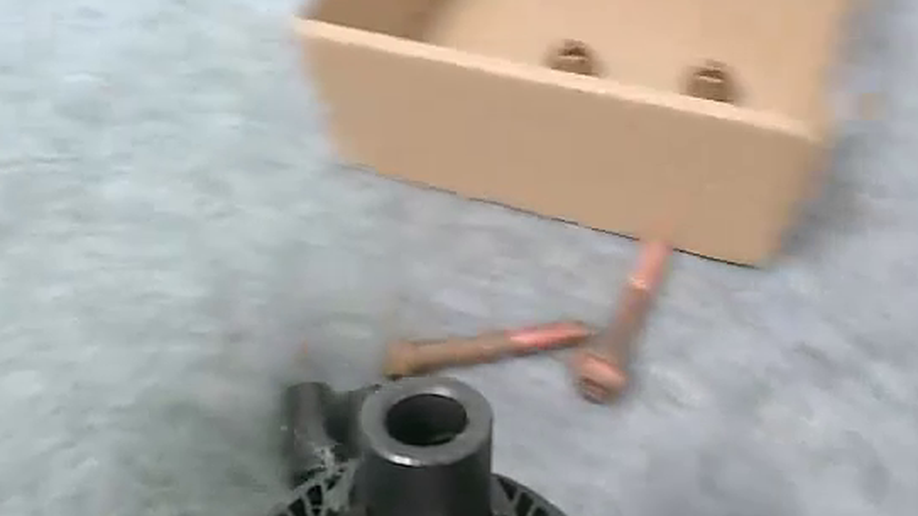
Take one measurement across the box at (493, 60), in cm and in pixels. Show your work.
Real size: about 19.0 cm
Opposite edges: (296, 25), (832, 120)
Size in pixels = sqrt((832 - 296)^2 + (120 - 25)^2) = 544 px
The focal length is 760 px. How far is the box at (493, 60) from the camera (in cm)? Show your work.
Depth = focal length * real size / size in pixels = 760 * 19.0 / 544 = 26.5 cm
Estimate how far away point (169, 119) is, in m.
0.367
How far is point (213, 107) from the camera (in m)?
0.369
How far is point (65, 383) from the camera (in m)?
0.291
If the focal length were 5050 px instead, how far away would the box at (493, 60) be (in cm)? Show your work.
Depth = focal length * real size / size in pixels = 5050 * 19.0 / 544 = 176.4 cm
